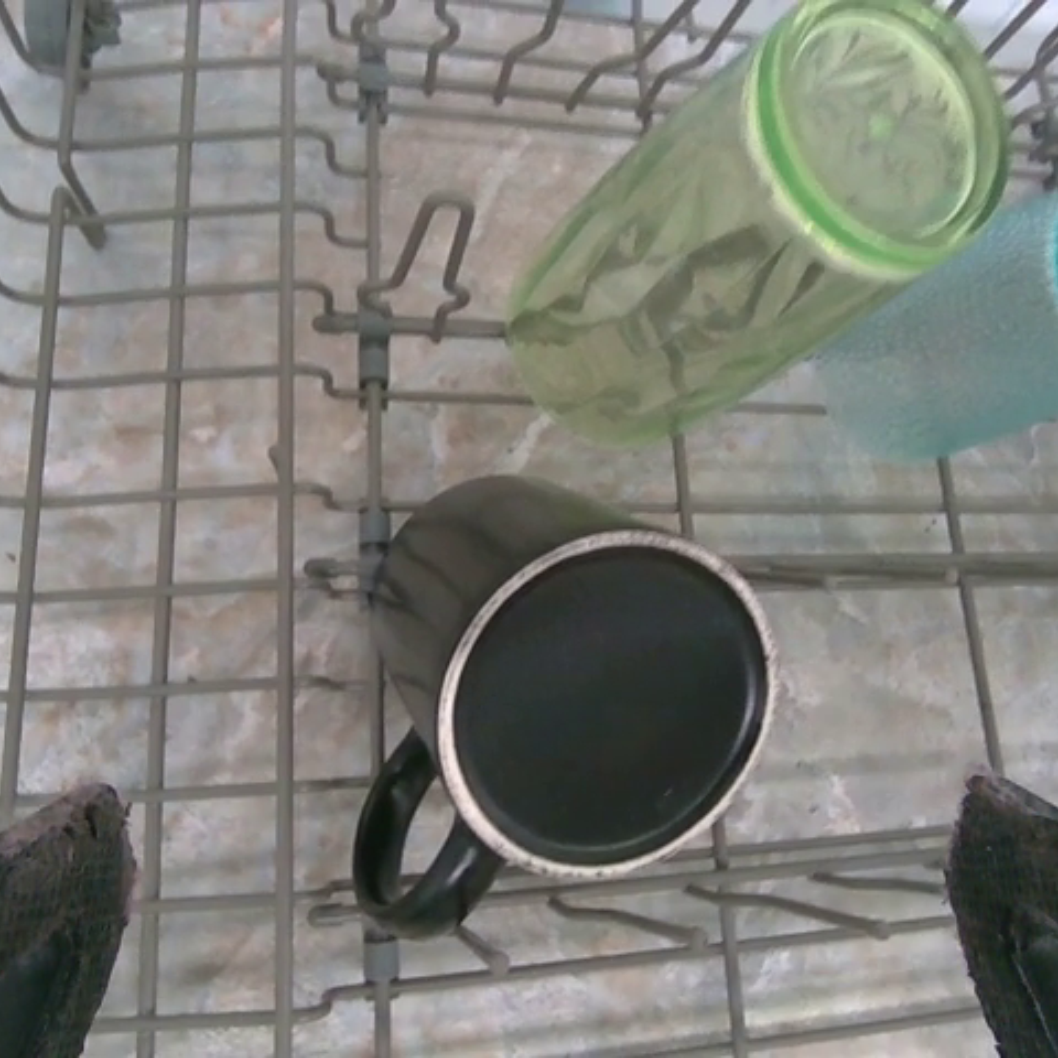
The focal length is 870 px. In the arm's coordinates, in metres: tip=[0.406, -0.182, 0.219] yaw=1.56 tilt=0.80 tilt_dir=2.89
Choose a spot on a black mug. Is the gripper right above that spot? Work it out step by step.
Black mug: pixel (578, 704)
Where the gripper would land: (410, 810)
Gap right in the image ≈ 0.029 m
Gap up in the image ≈ 0.022 m
Image right, in the arm's axes = (cos(yaw), sin(yaw)) = (cos(1.56), sin(1.56)) = (0.011, 1.000)
Image up, in the arm's axes = (-sin(yaw), cos(yaw)) = (-1.000, 0.011)
Move = gap right · image right + gap up · image up = 0.029 · (0.011, 1.000) + 0.022 · (-1.000, 0.011) = (-0.022, 0.029) m
Goal = tip + move = (0.406, -0.182) + (-0.022, 0.029) = (0.384, -0.153) m
Distance to move = √((-0.022)² + 0.029²) = 0.036 m
Lined up (within 0.02 m)? 0.036 ≥ 0.02, so no
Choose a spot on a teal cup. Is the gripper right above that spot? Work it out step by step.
Teal cup: pixel (1021, 311)
Where the gripper would land: (410, 810)
Gap right in the image ≈ 0.160 m
Gap up in the image ≈ 0.133 m
Image right, in the arm's axes = (cos(yaw), sin(yaw)) = (cos(1.56), sin(1.56)) = (0.011, 1.000)
Image up, in the arm's axes = (-sin(yaw), cos(yaw)) = (-1.000, 0.011)
Move = gap right · image right + gap up · image up = 0.160 · (0.011, 1.000) + 0.133 · (-1.000, 0.011) = (-0.131, 0.161) m
Goal = tip + move = (0.406, -0.182) + (-0.131, 0.161) = (0.275, -0.021) m
Distance to move = √((-0.131)² + 0.161²) = 0.208 m
Lined up (within 0.02 m)? 0.208 ≥ 0.02, so no
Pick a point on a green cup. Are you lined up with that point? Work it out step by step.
Green cup: pixel (752, 219)
Where the gripper would land: (410, 810)
Gap right in the image ≈ 0.057 m
Gap up in the image ≈ 0.119 m
Image right, in the arm's axes = (cos(yaw), sin(yaw)) = (cos(1.56), sin(1.56)) = (0.011, 1.000)
Image up, in the arm's axes = (-sin(yaw), cos(yaw)) = (-1.000, 0.011)
Move = gap right · image right + gap up · image up = 0.057 · (0.011, 1.000) + 0.119 · (-1.000, 0.011) = (-0.118, 0.058) m
Goal = tip + move = (0.406, -0.182) + (-0.118, 0.058) = (0.288, -0.124) m
Distance to move = √((-0.118)² + 0.058²) = 0.131 m
Lined up (within 0.02 m)? 0.131 ≥ 0.02, so no
